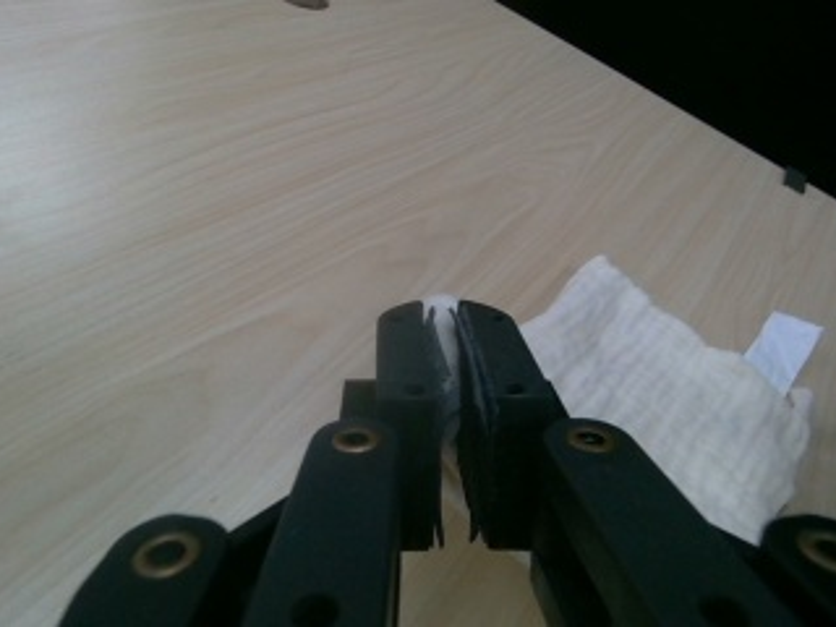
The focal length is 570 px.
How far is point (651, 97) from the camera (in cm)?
56.7
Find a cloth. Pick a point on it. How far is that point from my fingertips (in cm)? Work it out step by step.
Where the fingertips would meet: at (435, 351), depth ~ 11.4 cm
Cloth: at (672, 380), depth ~ 28.1 cm
Forward = object depth - fingertip depth = 28.1 - 11.4 = 16.7 cm
Right of the fingertips ~ 13.3 cm
Down from the fingertips ~ 2.5 cm
Distance = sqrt(forward**2 + right**2 + down**2) = sqrt(16.7**2 + 13.3**2 + 2.5**2) = 21.5 cm
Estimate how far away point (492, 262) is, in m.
0.32
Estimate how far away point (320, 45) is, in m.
0.44
